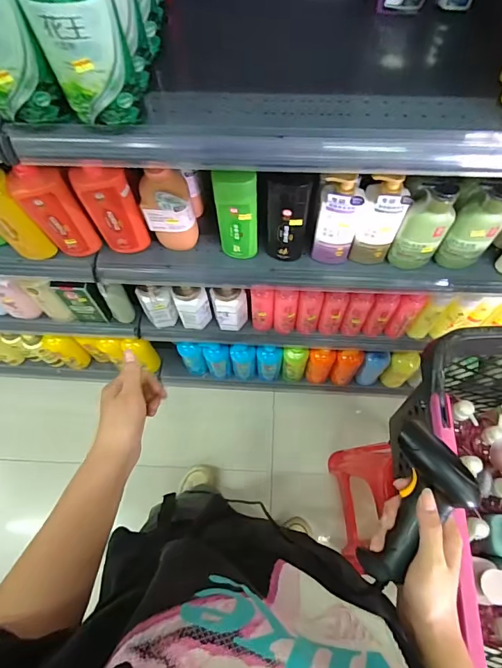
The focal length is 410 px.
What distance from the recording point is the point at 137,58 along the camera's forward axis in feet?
1.660

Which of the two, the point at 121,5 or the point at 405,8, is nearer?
the point at 121,5

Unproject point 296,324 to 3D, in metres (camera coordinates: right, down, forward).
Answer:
(0.122, -0.024, 1.082)

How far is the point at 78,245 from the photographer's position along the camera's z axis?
32.17 inches

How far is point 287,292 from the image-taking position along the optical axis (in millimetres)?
984

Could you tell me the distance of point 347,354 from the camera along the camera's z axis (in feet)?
3.949

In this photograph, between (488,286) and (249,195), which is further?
(488,286)

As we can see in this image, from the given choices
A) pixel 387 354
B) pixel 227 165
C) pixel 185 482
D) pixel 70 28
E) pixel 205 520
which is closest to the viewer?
pixel 70 28

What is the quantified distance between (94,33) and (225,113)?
218 mm

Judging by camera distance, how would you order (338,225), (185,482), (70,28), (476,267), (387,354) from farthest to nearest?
(185,482) > (387,354) > (476,267) > (338,225) > (70,28)

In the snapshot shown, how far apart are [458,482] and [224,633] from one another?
0.252 meters

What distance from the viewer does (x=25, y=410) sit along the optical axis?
1.857 meters

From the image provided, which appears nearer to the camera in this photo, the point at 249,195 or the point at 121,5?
the point at 121,5

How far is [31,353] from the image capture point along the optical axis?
4.454 feet

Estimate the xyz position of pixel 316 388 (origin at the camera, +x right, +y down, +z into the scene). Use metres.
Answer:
(0.230, 0.191, 1.439)

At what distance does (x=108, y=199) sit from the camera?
27.86 inches

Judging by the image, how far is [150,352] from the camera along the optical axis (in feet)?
4.309

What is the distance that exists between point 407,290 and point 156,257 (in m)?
0.567

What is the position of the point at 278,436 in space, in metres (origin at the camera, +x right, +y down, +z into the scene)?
(0.098, 0.362, 1.450)

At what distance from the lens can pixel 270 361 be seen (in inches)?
49.69

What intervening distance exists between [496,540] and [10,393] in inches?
71.40

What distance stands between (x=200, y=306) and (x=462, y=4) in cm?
75.1

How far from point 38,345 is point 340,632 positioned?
4.093 ft
